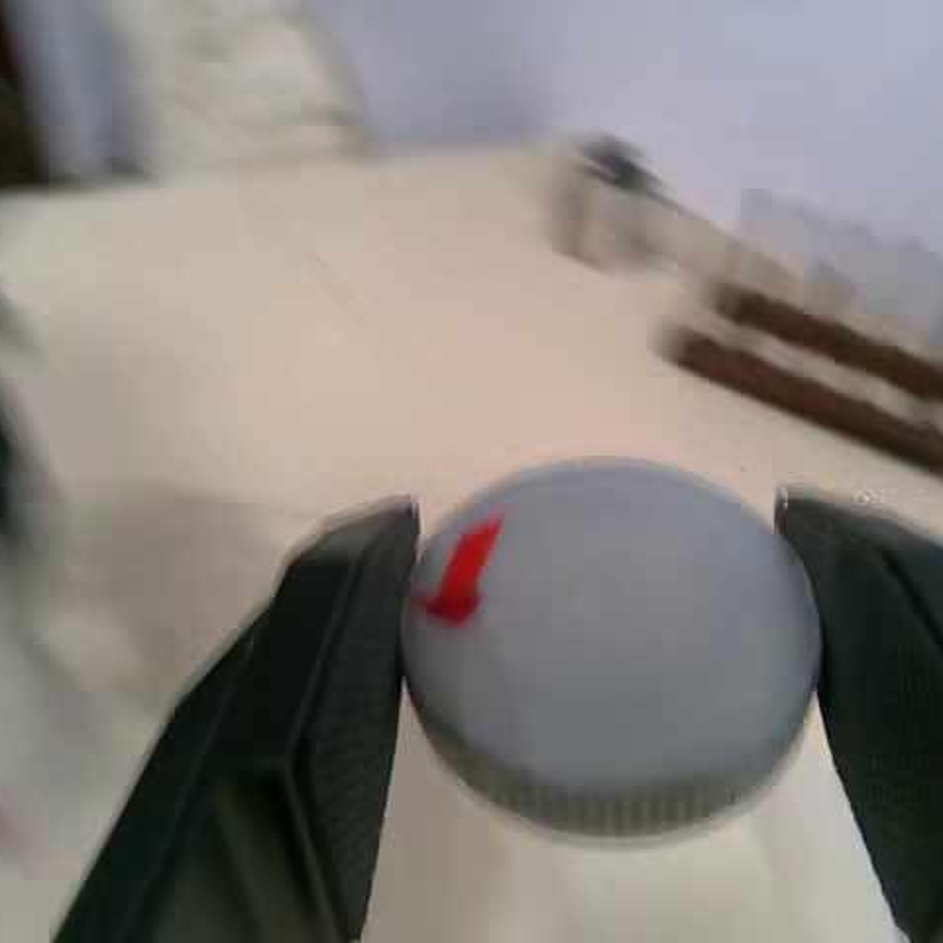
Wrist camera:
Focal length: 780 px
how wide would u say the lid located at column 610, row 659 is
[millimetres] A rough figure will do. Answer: 46 millimetres.
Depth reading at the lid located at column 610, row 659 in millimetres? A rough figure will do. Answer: 81 millimetres.
